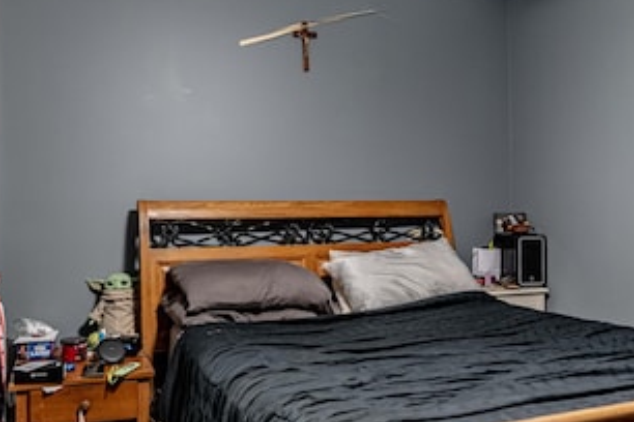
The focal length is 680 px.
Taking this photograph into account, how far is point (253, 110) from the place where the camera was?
369 cm

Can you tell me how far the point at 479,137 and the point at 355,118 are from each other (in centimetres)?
85

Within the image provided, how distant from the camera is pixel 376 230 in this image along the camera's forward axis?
3837mm

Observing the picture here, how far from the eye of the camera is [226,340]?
8.30 feet

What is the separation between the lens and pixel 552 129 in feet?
12.8

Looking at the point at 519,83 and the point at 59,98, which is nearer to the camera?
the point at 59,98

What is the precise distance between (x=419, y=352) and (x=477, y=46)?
255 cm

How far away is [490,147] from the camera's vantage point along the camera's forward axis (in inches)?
166

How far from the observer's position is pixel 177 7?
355 cm

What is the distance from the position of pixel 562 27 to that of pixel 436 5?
0.76 metres

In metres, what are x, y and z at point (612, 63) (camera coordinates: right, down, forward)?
(1.55, -0.78, 3.47)

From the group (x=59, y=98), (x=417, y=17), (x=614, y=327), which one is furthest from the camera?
(x=417, y=17)

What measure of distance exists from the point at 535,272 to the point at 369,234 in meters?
1.01

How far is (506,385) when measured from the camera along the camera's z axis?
5.77 ft

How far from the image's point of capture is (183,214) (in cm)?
341

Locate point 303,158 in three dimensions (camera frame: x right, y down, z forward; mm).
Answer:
(-69, -294, 3784)

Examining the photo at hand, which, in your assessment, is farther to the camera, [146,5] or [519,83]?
[519,83]

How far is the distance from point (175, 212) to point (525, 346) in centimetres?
185

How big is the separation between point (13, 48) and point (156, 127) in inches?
29.2

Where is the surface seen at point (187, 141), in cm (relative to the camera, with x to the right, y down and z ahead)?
(-67, -36, 357)

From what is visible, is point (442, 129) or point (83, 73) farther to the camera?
point (442, 129)

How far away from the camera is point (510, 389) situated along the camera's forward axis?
1.71m

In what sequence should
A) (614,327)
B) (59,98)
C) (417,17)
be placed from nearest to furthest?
1. (614,327)
2. (59,98)
3. (417,17)
